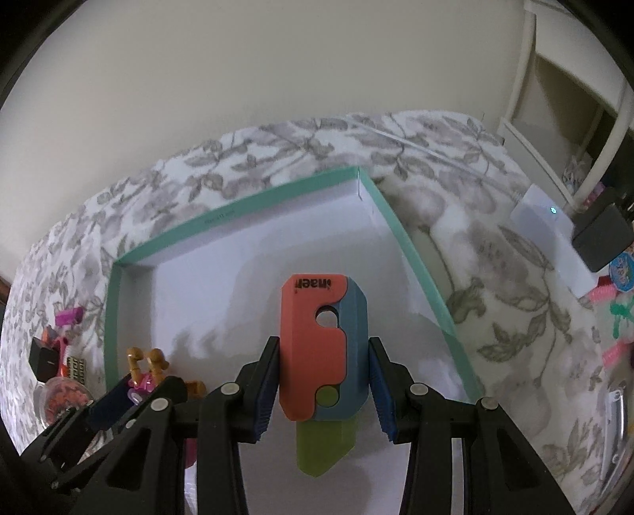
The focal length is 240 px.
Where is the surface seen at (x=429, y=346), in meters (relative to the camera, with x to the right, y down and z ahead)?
(0.067, 0.041, 0.136)

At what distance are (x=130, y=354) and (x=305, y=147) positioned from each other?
0.248 m

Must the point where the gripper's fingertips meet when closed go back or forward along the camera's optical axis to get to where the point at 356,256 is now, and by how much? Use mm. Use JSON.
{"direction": "forward", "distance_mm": 39}

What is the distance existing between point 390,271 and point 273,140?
20.6cm

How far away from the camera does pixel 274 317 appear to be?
15.4cm

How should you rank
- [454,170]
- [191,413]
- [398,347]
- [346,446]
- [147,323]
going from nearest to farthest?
[191,413] < [346,446] < [398,347] < [147,323] < [454,170]

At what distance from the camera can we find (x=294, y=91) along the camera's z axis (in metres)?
0.250

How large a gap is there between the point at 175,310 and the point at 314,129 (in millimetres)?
243

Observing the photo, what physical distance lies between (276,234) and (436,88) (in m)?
0.321

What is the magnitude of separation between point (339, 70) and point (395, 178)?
184mm

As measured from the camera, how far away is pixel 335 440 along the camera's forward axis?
3.76 inches

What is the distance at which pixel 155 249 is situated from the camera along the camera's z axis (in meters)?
0.170

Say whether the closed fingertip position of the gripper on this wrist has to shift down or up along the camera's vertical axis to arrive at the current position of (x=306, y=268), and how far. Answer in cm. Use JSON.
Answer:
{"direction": "up", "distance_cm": 4.4}

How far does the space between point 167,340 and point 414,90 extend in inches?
16.23

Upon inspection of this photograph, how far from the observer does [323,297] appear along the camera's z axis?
0.110 m

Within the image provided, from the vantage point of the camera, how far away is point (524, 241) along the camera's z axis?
16.3cm

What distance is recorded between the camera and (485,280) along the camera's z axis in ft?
0.499

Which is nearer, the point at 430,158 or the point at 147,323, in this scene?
the point at 147,323

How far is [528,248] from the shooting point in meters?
0.160

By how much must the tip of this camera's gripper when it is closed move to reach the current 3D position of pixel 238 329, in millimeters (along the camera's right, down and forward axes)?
(-56, -3, 23)

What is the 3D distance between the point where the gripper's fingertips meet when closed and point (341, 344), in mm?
27

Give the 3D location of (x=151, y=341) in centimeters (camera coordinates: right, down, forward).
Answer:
(-13.4, 4.9, 15.3)

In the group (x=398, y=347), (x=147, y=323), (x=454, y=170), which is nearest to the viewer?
(x=398, y=347)

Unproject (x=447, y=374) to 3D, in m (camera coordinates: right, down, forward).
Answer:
(0.076, 0.058, 0.125)

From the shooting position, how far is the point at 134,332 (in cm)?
15.8

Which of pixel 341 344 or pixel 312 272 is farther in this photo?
pixel 312 272
